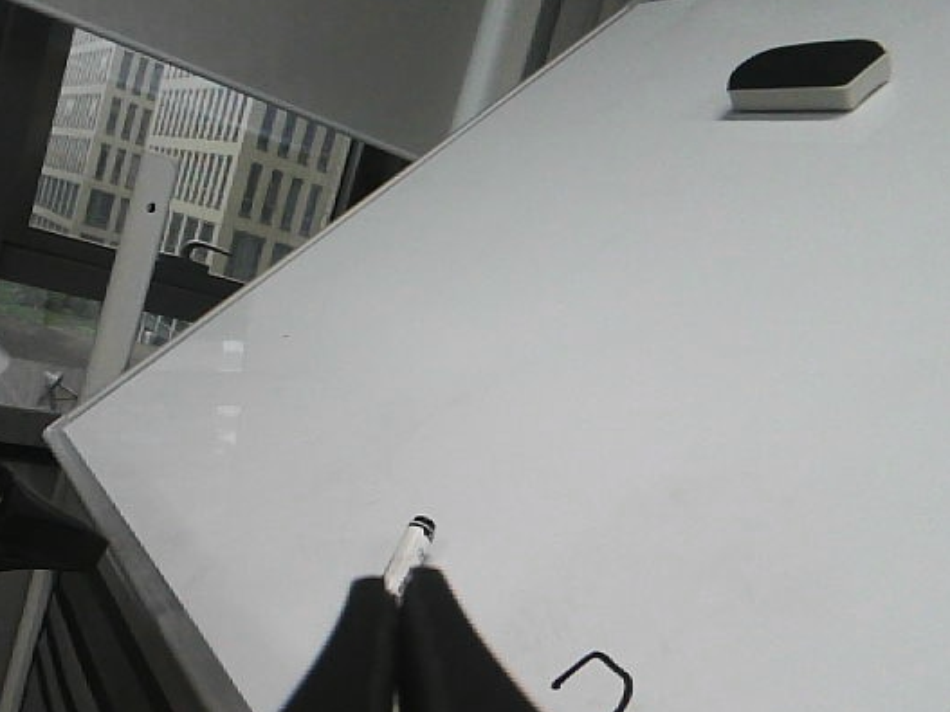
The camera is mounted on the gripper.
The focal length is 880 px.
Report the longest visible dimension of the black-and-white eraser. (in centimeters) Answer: Around 11.7 cm, longest side.
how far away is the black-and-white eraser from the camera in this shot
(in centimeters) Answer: Approximately 66.5 cm.
